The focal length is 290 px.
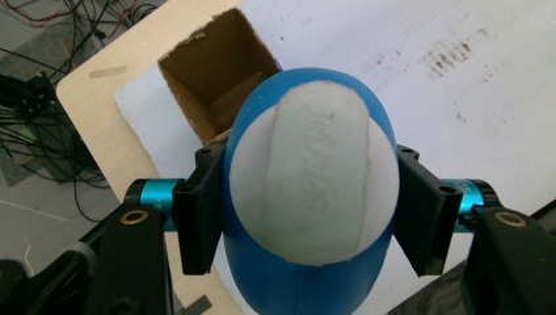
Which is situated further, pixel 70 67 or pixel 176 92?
pixel 70 67

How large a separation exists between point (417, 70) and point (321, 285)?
41.9 centimetres

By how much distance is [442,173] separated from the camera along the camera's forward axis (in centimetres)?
40.1

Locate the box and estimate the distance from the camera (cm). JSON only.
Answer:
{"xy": [217, 72], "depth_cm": 35.8}

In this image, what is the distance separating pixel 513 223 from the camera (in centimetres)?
6.7

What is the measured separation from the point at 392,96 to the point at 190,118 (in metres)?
0.294

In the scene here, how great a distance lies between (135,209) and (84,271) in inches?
0.68

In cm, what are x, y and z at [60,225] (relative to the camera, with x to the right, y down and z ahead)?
(-94.6, 29.5, 122.8)

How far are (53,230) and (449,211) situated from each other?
1.576 metres

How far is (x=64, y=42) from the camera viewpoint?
4.133 feet

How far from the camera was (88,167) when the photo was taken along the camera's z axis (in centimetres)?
119.3

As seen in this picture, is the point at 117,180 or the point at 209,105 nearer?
the point at 209,105

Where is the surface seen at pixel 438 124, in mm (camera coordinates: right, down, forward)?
(230, -48, 407)

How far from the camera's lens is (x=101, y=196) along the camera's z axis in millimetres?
1214

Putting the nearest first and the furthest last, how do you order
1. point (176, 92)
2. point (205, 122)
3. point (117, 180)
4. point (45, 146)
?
point (176, 92) < point (205, 122) < point (117, 180) < point (45, 146)

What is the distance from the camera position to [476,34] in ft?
1.352

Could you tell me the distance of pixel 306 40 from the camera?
434mm

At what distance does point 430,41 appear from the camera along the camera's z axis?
1.369 feet
